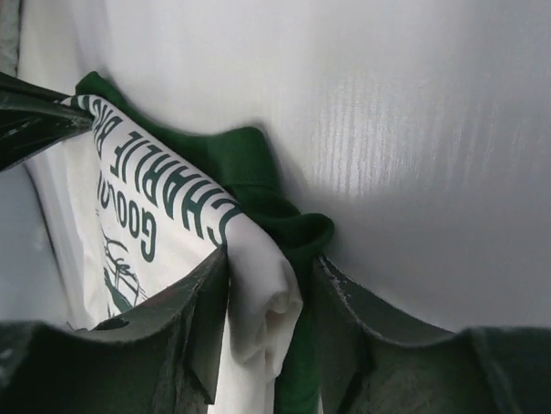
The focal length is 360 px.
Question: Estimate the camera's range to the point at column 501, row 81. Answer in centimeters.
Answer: Looks like 8.4 centimeters.

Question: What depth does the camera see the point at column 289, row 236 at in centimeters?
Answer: That's 13.5 centimeters.

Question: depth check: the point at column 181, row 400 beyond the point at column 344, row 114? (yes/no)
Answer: No

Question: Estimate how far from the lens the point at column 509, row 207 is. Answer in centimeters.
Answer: Roughly 9.0 centimeters.

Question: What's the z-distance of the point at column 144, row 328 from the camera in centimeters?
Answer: Estimated at 7.0 centimeters.

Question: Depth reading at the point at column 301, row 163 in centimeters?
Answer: It's roughly 13.6 centimeters from the lens.

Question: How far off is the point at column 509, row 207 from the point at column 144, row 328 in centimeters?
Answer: Just about 9.1 centimeters.

